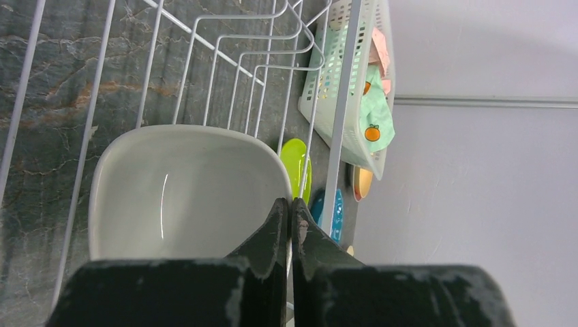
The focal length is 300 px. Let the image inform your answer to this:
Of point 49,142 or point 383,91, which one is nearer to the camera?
point 49,142

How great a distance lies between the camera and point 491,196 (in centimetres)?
90.2

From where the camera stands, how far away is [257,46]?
346 mm

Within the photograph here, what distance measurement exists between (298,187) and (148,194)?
32.5 centimetres

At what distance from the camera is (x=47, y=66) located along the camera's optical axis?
159 mm

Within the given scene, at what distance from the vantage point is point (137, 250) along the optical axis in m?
0.16

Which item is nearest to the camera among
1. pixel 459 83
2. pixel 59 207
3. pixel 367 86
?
pixel 59 207

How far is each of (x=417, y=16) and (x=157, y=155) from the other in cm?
60.1

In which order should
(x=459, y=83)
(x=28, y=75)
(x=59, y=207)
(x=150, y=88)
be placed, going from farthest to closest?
(x=459, y=83) > (x=150, y=88) > (x=59, y=207) > (x=28, y=75)

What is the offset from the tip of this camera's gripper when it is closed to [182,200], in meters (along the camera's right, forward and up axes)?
(-0.064, 0.023, -0.003)

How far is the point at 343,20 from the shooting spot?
45.2 cm

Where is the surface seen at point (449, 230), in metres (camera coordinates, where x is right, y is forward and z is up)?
(0.497, 0.936, -0.211)

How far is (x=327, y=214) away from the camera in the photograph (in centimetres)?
28.1

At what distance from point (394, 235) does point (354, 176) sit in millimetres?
346

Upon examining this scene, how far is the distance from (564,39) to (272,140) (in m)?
0.64

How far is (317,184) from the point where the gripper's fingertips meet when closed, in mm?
448

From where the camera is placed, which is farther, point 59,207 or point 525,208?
point 525,208

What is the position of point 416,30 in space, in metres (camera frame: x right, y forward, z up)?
(0.263, 0.629, 0.287)

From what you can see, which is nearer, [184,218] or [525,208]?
[184,218]

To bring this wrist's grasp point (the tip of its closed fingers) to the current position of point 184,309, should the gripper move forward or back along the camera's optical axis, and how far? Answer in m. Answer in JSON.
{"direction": "back", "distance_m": 0.119}

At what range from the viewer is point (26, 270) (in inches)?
6.31

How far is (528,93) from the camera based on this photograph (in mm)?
849

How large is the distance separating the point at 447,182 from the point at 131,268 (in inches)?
41.62

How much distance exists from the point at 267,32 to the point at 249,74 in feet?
0.24

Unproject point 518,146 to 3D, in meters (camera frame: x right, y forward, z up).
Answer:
(0.686, 0.891, 0.054)

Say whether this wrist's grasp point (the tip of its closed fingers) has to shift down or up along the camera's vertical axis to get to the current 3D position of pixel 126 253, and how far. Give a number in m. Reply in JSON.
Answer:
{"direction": "down", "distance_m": 0.030}

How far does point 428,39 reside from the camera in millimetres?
658
